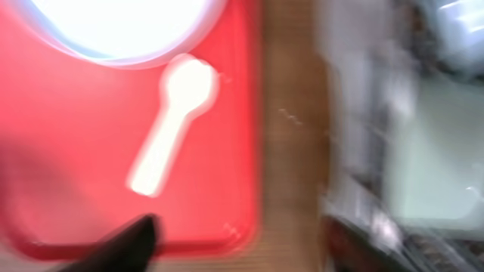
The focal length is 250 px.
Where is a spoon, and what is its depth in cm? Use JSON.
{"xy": [170, 129], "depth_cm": 25.8}
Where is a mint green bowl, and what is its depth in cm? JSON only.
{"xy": [434, 151], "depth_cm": 26.0}
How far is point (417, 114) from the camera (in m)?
0.247
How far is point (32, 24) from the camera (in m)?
0.227
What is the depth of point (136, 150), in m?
0.264
